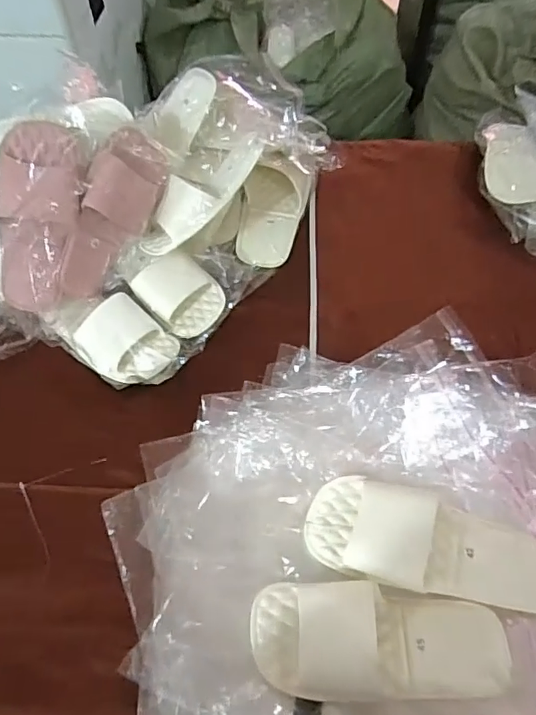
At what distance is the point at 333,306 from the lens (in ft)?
2.400

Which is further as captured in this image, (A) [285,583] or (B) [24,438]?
(B) [24,438]

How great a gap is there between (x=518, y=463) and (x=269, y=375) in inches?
11.99

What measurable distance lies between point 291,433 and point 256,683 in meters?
0.239

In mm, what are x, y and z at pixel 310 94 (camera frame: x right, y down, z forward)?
(132, -821, 1571)

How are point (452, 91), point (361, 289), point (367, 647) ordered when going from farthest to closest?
point (452, 91), point (361, 289), point (367, 647)

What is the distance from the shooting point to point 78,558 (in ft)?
1.876

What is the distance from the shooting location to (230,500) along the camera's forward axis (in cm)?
51.9

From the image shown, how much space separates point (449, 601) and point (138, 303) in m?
0.507

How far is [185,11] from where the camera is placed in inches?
63.54

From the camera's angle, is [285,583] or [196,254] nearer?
[285,583]

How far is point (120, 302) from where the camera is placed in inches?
26.47

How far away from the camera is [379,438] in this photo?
56.9 cm

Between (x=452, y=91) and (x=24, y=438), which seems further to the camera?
(x=452, y=91)

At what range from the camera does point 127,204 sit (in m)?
0.670

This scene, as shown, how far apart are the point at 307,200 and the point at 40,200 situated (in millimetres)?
422

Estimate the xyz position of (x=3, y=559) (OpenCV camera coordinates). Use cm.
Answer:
(-28.0, 21.4, 52.9)

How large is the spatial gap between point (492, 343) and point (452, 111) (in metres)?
1.302

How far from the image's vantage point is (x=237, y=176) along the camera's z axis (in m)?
0.703

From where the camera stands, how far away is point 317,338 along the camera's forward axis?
711 mm

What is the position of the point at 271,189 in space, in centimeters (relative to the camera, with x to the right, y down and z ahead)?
(0.5, -28.3, 84.7)

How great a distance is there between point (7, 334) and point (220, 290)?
11.39 inches

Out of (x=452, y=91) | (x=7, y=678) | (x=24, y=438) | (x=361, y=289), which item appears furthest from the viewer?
(x=452, y=91)
